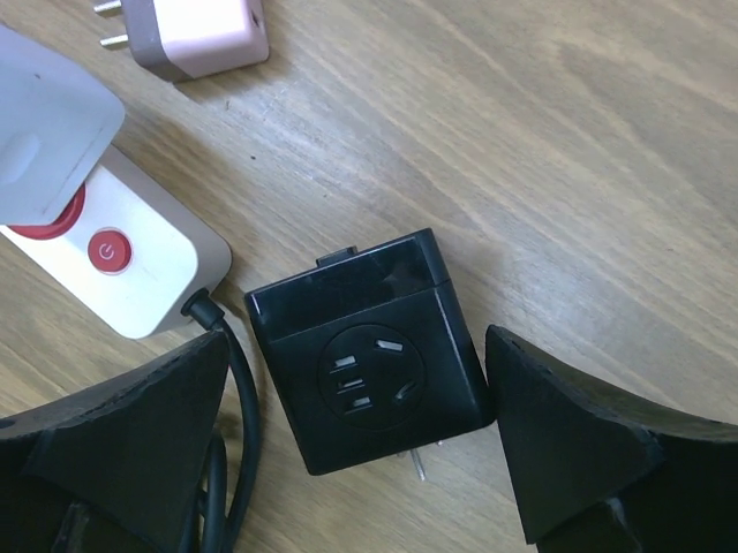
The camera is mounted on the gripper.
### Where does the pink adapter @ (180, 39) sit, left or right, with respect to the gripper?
Left

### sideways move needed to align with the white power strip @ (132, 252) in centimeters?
Left: 8.2 centimetres

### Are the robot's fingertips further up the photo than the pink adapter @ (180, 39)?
No

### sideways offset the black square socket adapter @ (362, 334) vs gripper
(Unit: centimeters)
Right: 0.3 centimetres

